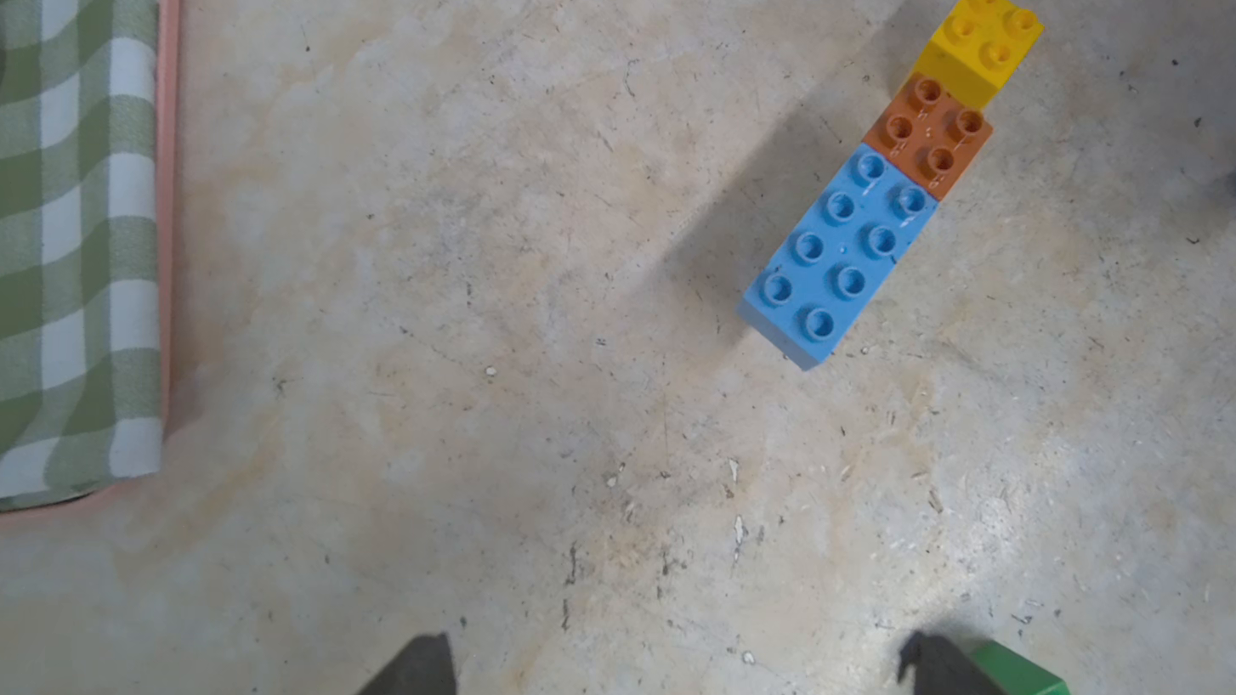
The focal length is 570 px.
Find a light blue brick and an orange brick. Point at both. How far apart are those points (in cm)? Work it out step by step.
Light blue brick: at (839, 255), depth ≈ 17.6 cm
Orange brick: at (929, 135), depth ≈ 18.4 cm
Gap in the image plane ≈ 4.9 cm
Depth gap = 18.4 - 17.6 = 0.8 cm
Distance = sqrt(gap in the image plane^2 + depth gap^2) = sqrt(4.9^2 + 0.8^2) = 5.0 cm
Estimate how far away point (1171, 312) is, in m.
0.232
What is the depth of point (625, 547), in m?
0.213
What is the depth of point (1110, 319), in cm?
23.1
